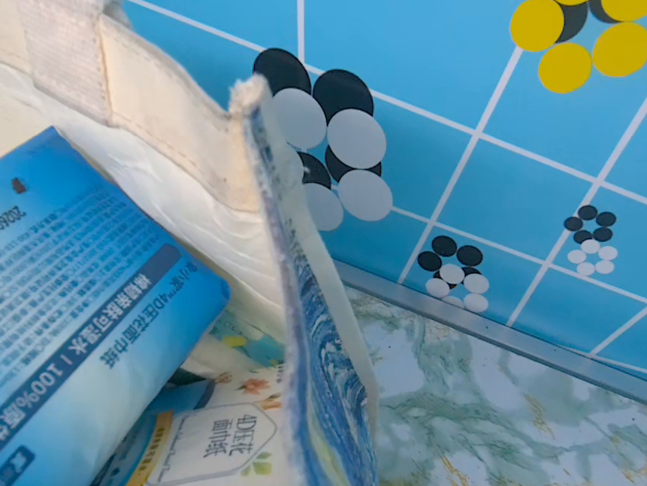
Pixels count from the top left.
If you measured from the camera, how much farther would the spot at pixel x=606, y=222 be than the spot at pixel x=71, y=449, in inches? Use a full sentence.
Along the optical axis, the spot at pixel x=606, y=222 is offset behind the spot at pixel x=71, y=449 by 11.7 inches.
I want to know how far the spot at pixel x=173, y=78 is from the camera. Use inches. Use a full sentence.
The z-distance from the camera to the spot at pixel x=173, y=78 is 5.8 inches.
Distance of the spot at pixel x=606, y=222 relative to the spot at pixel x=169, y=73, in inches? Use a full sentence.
The real-world distance between the spot at pixel x=169, y=73 and the spot at pixel x=606, y=222 is approximately 15.4 inches.
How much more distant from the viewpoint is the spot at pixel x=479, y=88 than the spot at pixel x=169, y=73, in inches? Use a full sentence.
In this image, the spot at pixel x=479, y=88 is behind the spot at pixel x=169, y=73 by roughly 9.7 inches.
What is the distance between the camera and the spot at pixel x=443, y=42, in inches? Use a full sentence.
In this image, the depth of the spot at pixel x=443, y=42 is roughly 15.1 inches.
